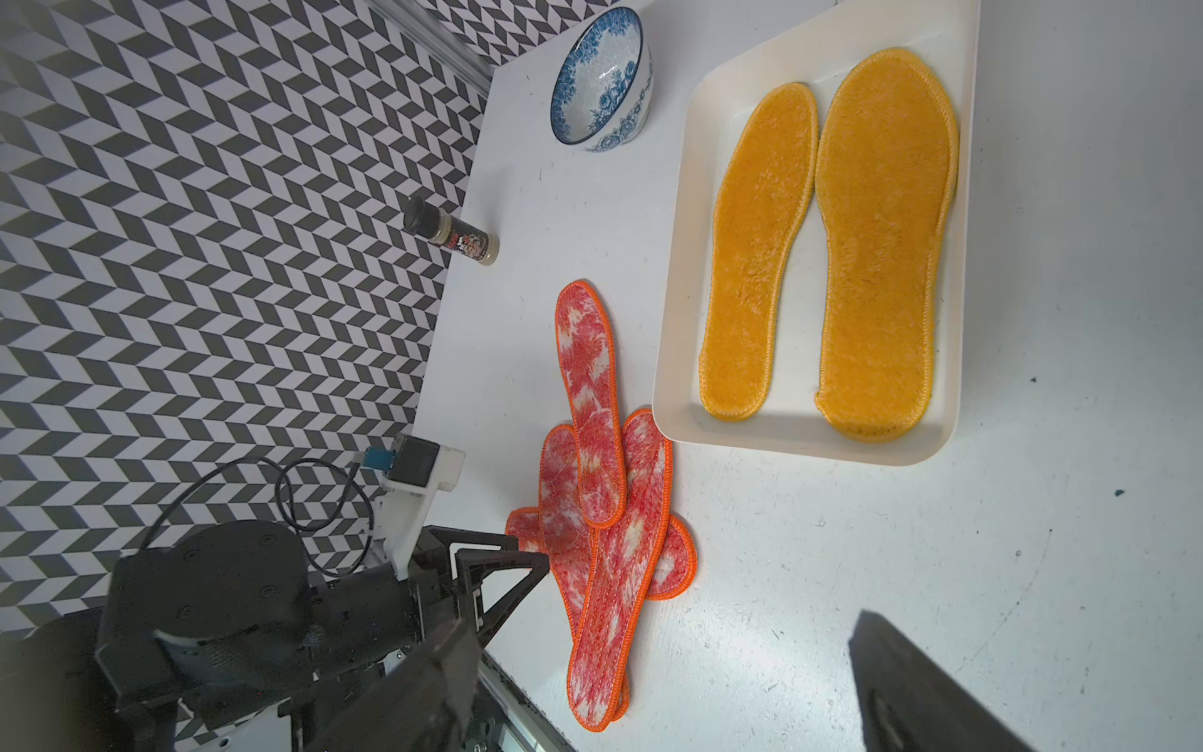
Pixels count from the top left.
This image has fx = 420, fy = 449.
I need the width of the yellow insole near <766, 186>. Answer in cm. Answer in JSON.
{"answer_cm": 5.8}
